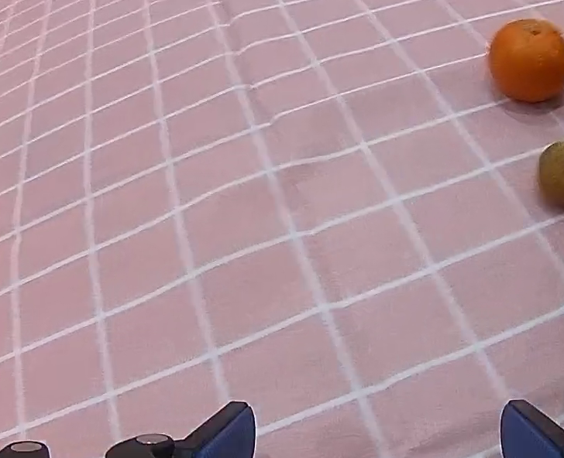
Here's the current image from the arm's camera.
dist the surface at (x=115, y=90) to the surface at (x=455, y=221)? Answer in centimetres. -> 23.6 centimetres.
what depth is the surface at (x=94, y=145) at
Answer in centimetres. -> 32.8 centimetres.
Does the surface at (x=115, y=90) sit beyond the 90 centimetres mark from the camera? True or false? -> False.
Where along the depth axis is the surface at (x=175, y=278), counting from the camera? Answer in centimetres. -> 25.2 centimetres.
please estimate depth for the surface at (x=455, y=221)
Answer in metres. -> 0.237 metres.
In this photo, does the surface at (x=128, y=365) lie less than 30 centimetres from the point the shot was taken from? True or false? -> True.
